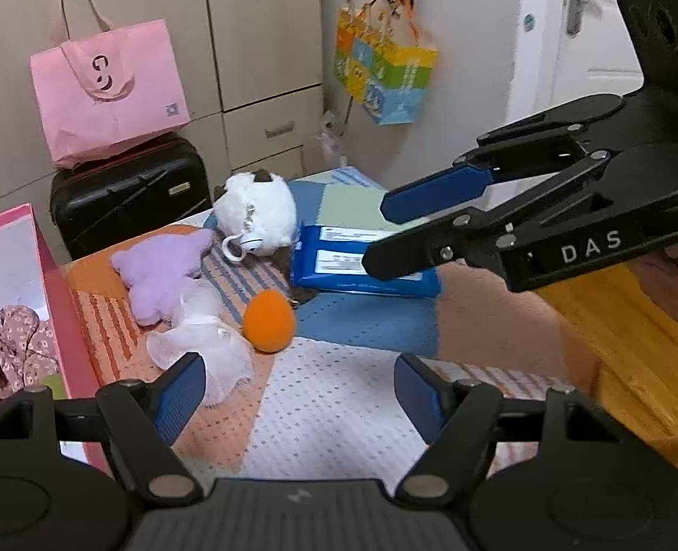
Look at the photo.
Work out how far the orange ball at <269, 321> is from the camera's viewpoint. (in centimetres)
roughly 31.2cm
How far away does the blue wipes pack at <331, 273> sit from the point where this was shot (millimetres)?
roughly 369mm
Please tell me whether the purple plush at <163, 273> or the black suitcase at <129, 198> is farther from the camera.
the black suitcase
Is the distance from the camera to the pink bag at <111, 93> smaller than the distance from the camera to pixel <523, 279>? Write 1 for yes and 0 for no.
0
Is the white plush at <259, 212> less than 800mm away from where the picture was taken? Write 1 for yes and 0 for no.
1
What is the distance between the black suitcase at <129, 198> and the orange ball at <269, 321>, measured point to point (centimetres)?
roughly 65.1cm
